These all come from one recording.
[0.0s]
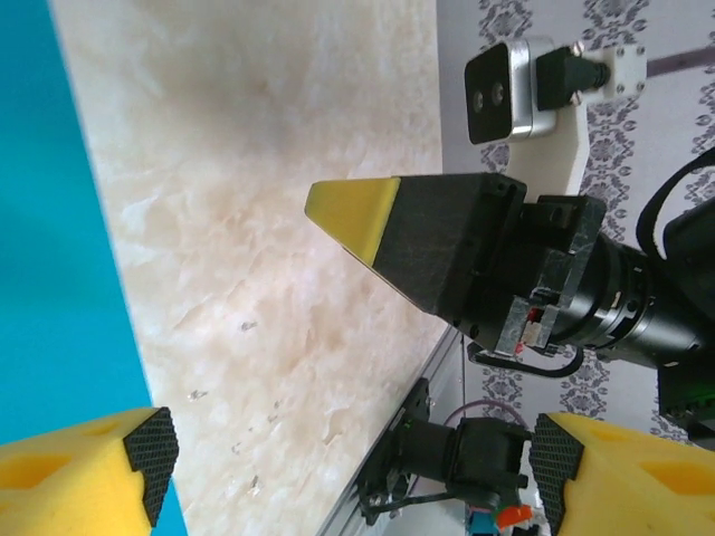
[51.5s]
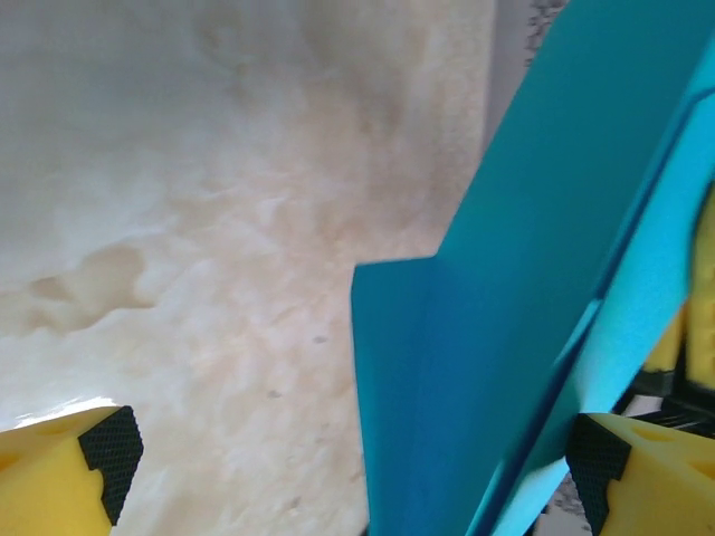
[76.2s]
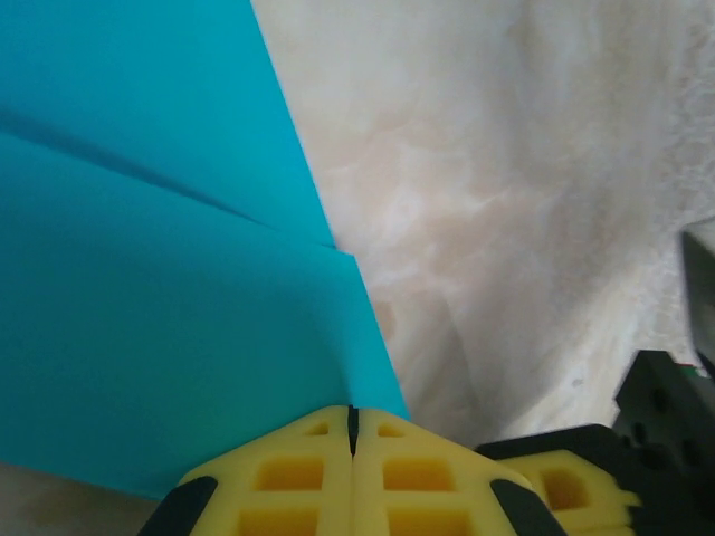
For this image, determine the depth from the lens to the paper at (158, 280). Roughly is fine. I'd estimate 6 cm.
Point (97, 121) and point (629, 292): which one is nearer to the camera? I'd say point (97, 121).
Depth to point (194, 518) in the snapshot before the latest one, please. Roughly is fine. Point (194, 518) in the snapshot before the latest one sits about 21 cm away.
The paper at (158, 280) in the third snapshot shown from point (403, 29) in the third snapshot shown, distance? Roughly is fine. 7 cm or so.
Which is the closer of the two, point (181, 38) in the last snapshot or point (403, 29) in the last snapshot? Point (181, 38) in the last snapshot, I think.
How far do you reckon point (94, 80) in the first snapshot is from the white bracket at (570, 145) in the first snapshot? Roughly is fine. About 20 cm.
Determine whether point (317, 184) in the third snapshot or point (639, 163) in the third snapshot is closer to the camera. That would be point (317, 184) in the third snapshot.
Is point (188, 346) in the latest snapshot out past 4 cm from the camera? yes
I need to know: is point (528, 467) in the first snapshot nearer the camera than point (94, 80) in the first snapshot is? no
